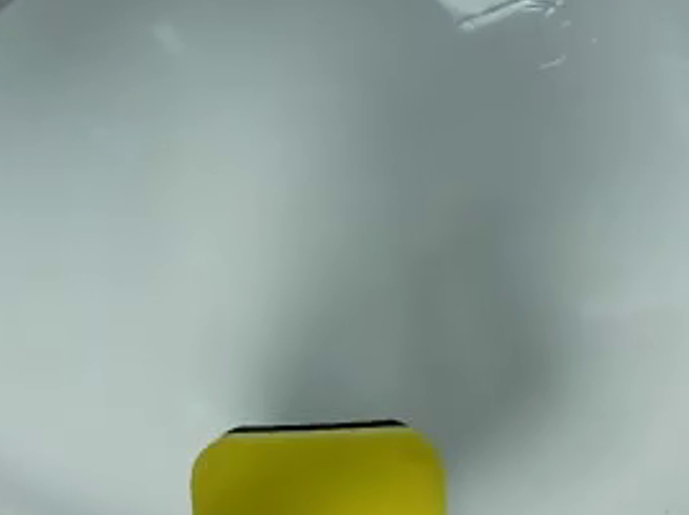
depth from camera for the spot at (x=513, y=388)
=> 17.5 centimetres
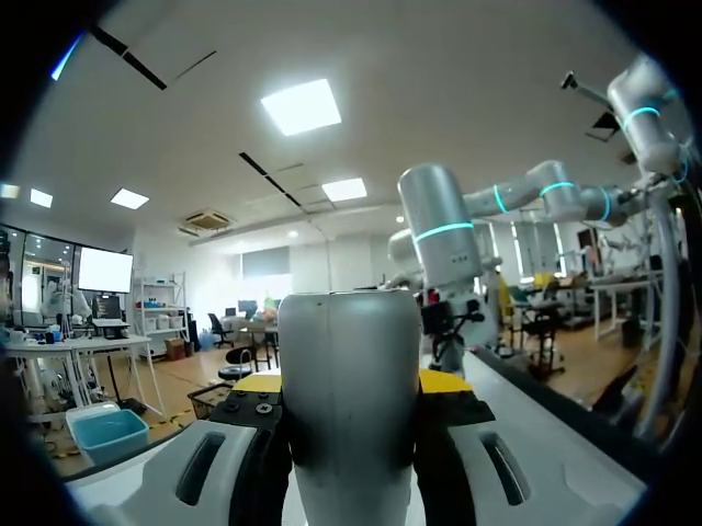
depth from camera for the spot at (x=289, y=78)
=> 129.5 centimetres
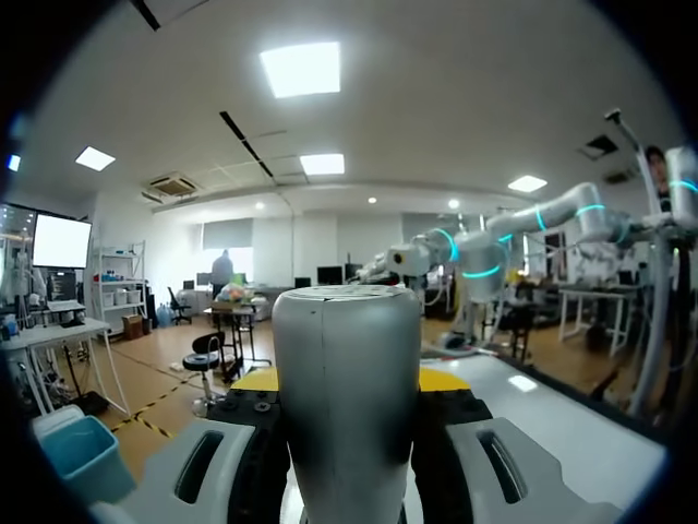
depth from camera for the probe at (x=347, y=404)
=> 6.4 centimetres
